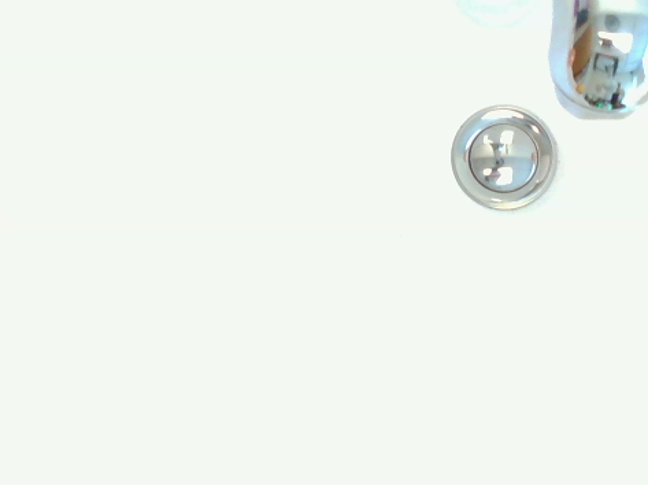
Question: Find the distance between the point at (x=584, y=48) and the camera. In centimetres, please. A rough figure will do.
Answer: I'd say 44 centimeters.

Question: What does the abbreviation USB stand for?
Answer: Universal Serial Bus

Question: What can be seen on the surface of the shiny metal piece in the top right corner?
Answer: It has mirror-like reflections of its surroundings, with patches of dark, orange and white.

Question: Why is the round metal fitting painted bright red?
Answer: It isn't red; it is shiny silver metal.

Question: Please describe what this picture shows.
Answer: A smooth white surface, which looks like a sink basin, with a round shiny metal fitting and part of a chrome faucet-like piece in the upper right corner.

